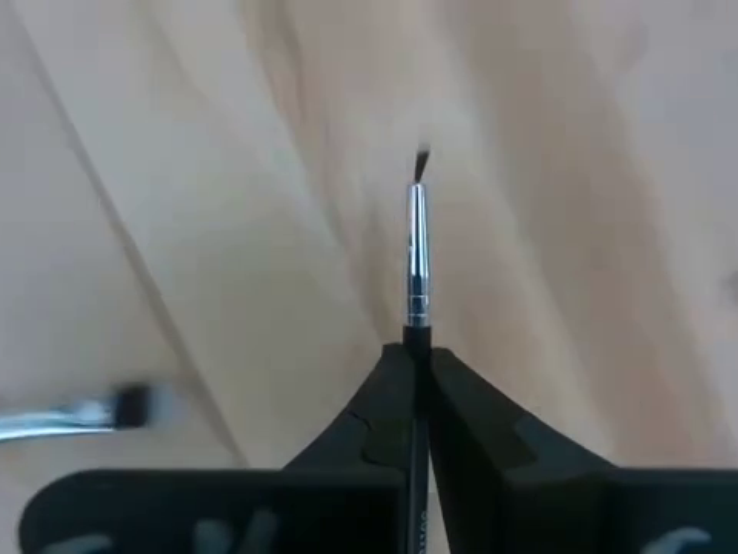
- Estimate how far from the lens point column 425, row 140 is. Give it in centimeters. Answer in JSON.
- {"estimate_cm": 12}
- the camera and point column 257, row 213 less than 6.2 cm apart? Answer in JSON.
- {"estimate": false}
- What is the depth value of point column 609, row 285, in centimeters? Answer in JSON.
- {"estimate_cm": 13}
- How far back from the lens is point column 262, row 308, in centimeters? Answer in JSON.
- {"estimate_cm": 12}
- How far are point column 56, row 99 and point column 46, row 357 from each other, in centimeters? Answer in JSON.
- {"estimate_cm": 6}
